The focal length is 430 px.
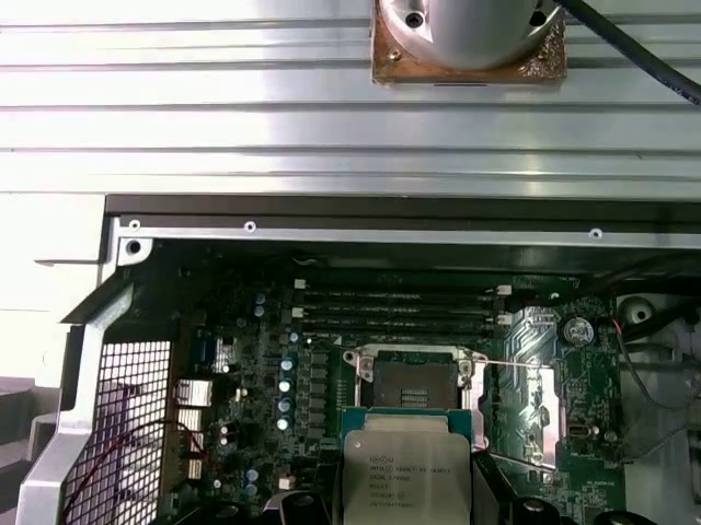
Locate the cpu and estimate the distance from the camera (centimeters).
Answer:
(404, 470), 13.6 centimeters

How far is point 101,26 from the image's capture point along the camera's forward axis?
389 mm

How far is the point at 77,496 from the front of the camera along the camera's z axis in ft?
0.625

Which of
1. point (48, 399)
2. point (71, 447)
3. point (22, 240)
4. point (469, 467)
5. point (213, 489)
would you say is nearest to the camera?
point (469, 467)

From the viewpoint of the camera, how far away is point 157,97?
1.220 ft

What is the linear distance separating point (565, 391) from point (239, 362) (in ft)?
0.763

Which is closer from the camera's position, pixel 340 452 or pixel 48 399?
pixel 340 452

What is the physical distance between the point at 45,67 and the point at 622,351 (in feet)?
1.713

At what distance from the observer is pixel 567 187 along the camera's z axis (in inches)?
13.28

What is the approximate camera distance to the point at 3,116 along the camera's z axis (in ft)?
1.252

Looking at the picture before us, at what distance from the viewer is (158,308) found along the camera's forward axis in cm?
23.3

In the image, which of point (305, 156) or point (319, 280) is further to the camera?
point (305, 156)

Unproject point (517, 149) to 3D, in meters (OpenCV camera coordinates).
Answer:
(0.133, -0.095, 0.345)

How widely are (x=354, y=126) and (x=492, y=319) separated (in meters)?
0.189

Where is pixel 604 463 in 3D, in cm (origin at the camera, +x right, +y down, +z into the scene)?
(17.2, 13.3, 29.1)

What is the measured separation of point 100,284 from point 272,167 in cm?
20.0

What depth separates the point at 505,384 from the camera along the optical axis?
302 mm

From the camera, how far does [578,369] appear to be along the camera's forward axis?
30.1cm
